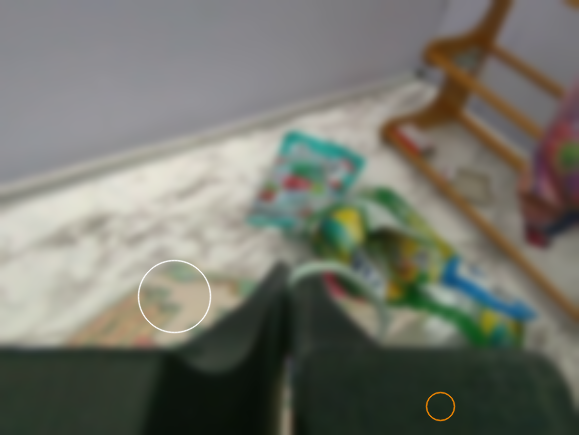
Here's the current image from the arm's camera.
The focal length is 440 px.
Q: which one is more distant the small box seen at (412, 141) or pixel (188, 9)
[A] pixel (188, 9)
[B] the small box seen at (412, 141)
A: B
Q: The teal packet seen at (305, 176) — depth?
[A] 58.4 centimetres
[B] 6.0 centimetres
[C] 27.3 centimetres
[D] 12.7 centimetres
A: A
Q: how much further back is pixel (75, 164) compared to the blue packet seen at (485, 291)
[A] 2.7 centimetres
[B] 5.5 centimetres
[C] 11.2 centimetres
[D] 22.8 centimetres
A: C
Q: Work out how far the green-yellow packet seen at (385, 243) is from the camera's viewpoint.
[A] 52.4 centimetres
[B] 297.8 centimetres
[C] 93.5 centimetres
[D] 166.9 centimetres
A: A
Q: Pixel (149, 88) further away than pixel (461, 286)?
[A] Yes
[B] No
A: A
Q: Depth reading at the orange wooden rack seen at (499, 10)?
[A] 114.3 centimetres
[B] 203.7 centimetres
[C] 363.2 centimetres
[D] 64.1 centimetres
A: D
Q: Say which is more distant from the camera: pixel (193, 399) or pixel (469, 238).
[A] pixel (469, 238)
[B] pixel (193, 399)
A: A
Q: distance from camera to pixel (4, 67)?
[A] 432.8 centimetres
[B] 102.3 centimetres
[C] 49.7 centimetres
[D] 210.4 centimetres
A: C
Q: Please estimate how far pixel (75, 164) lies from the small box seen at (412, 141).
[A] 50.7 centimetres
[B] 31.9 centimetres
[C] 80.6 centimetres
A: A
